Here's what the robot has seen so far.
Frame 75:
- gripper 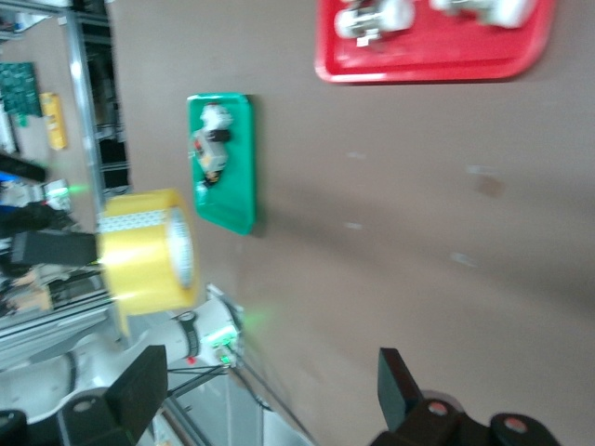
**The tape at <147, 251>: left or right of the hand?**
left

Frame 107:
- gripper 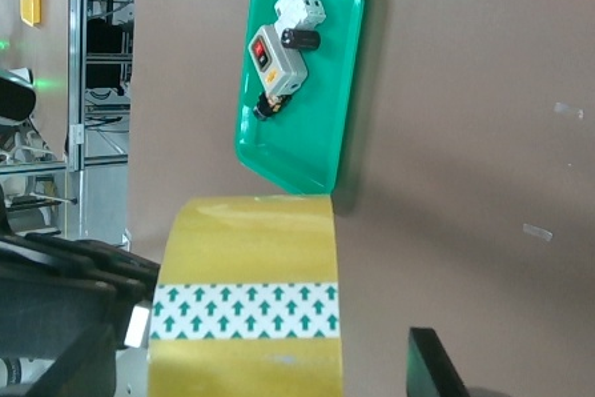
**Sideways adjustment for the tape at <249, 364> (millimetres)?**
2 left

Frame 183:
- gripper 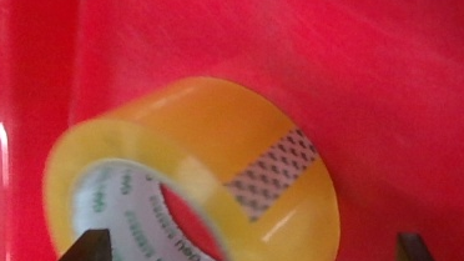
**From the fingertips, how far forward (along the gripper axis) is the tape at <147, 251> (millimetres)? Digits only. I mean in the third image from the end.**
180

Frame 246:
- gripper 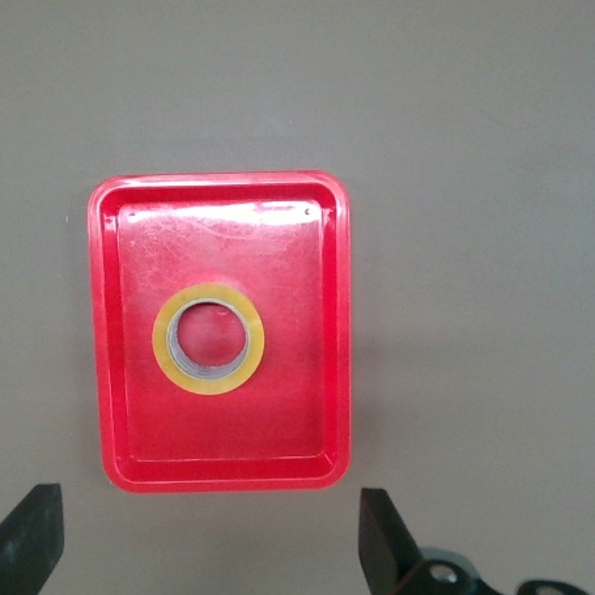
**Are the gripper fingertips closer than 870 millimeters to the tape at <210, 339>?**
yes

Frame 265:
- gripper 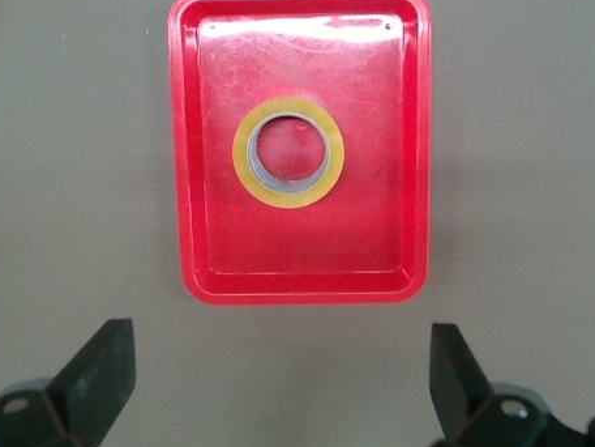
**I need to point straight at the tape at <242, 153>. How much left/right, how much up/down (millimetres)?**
64 left and 18 up

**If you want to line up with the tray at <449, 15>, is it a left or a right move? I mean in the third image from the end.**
right

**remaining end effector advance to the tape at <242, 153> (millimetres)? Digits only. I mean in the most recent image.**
342

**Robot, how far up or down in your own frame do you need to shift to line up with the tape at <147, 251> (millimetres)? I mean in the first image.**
14 up

